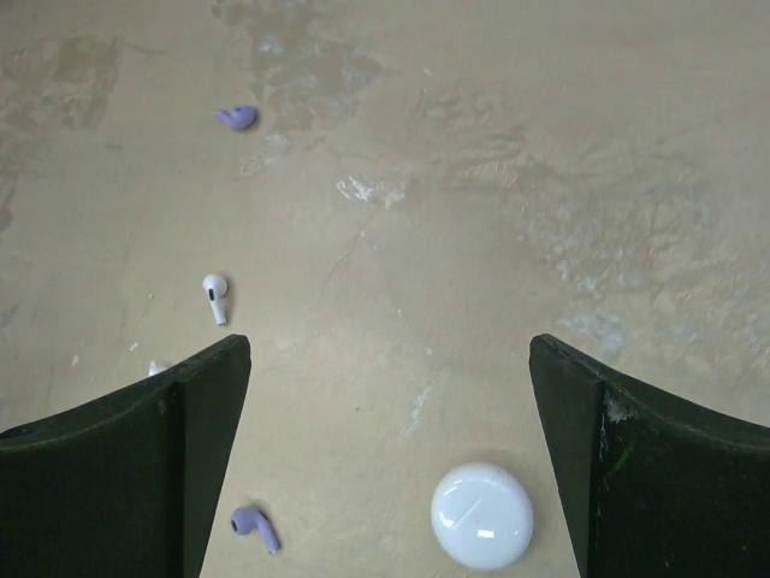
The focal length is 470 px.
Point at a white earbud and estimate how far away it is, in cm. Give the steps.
Location: (214, 283)
Edges: (214, 275), (214, 318)
Apparent size = 318 - 275 = 43 px
Physical size ≈ 2.8 cm
Distance = focal length * physical size / apparent size = 470 * 2.8 / 43 = 30.6 cm
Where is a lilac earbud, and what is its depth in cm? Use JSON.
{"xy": [242, 114], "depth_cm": 31.5}
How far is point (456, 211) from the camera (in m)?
0.270
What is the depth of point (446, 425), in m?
0.254
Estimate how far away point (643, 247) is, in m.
0.238
